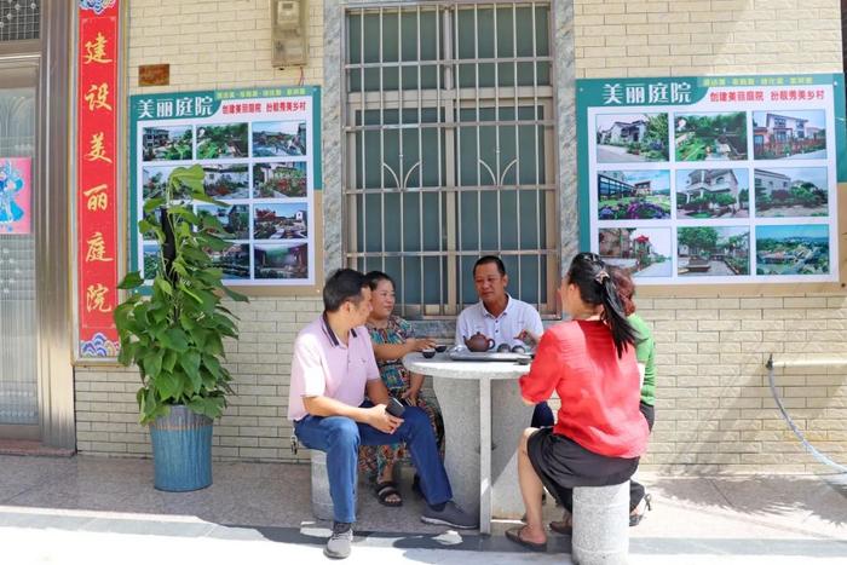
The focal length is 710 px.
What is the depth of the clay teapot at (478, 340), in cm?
375.4
